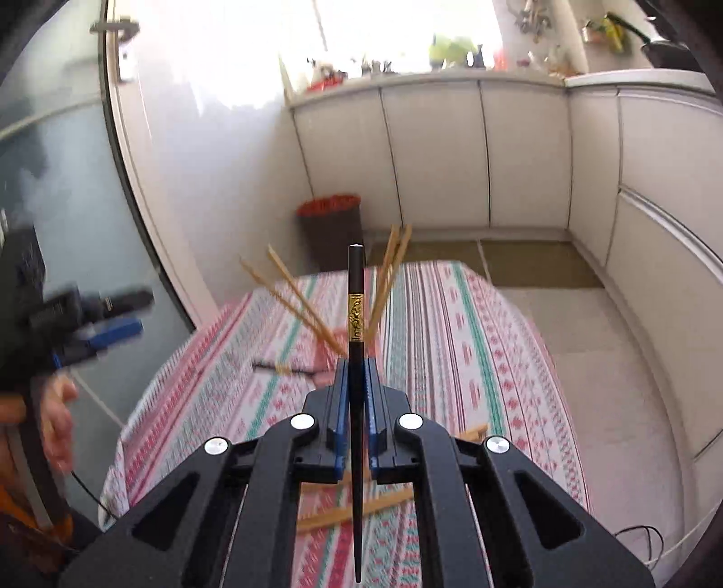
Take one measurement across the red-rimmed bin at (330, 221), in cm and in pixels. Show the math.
Real size ≈ 22.6 cm
Edge pixels: (304, 234), (361, 231)
Apparent size = √((361 − 304)² + (234 − 231)²) = 57 px
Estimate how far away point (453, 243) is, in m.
1.202
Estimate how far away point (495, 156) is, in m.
0.915
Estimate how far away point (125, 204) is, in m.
0.343
